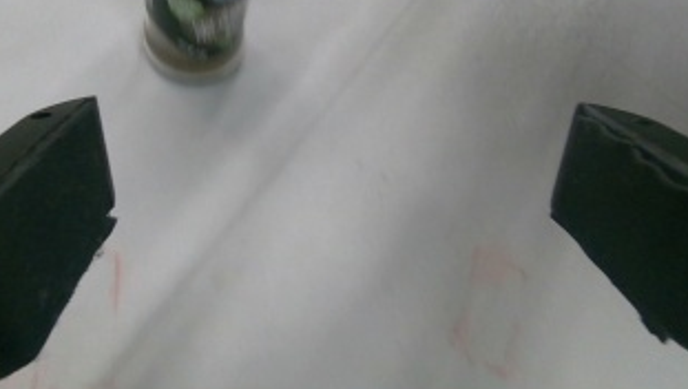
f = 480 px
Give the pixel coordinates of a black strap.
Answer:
not visible
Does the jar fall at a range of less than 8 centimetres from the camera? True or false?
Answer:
false
